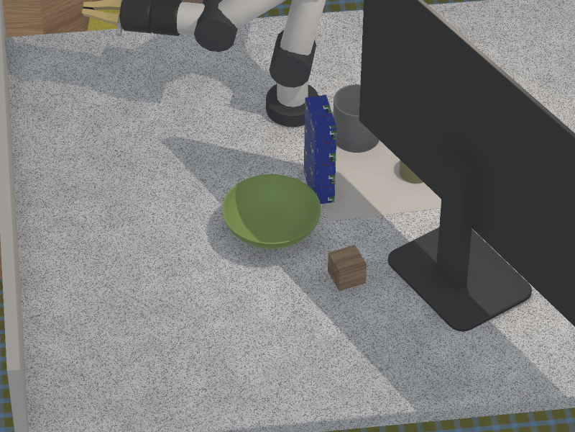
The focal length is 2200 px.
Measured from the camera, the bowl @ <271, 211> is 3.90 metres away.
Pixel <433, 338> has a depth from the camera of 3.70 metres.
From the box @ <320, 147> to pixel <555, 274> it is 0.53 metres.
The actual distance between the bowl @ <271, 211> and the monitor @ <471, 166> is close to 0.46 metres.
